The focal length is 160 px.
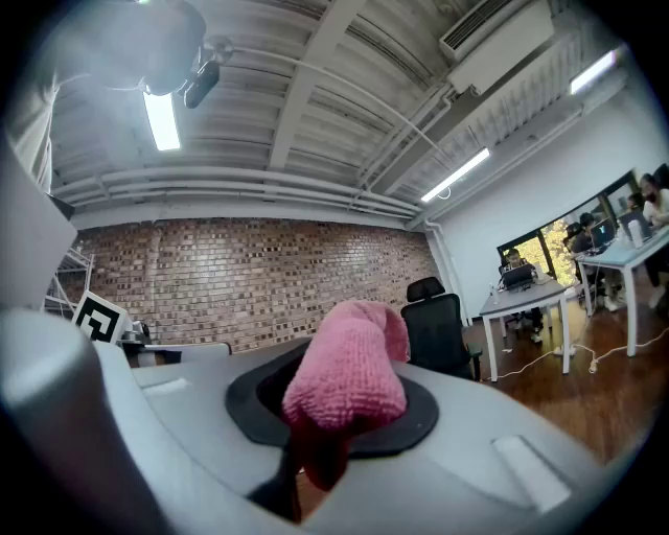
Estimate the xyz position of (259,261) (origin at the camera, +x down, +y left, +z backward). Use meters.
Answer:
(0.006, 0.790, -1.514)

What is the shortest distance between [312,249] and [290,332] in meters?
0.97

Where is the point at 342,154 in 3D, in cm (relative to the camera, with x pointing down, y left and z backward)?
(-133.9, -6.7, -174.4)

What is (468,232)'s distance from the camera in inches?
100.00

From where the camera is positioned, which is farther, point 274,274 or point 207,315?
point 274,274

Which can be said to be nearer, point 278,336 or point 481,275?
point 278,336

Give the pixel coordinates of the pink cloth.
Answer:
(350, 375)

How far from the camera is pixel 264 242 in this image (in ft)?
5.27

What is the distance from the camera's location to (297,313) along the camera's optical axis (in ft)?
4.99

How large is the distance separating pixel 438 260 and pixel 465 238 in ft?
2.51

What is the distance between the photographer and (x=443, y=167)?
2.17 m

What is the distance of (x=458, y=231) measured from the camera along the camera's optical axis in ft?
8.90

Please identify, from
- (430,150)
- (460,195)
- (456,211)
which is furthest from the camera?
(456,211)

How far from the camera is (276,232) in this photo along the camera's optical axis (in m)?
1.71

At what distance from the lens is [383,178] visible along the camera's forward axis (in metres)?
2.17

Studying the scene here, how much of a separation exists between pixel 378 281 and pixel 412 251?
122.9 centimetres

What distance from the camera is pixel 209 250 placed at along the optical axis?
1.29 metres

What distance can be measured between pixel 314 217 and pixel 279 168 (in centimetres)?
76.4
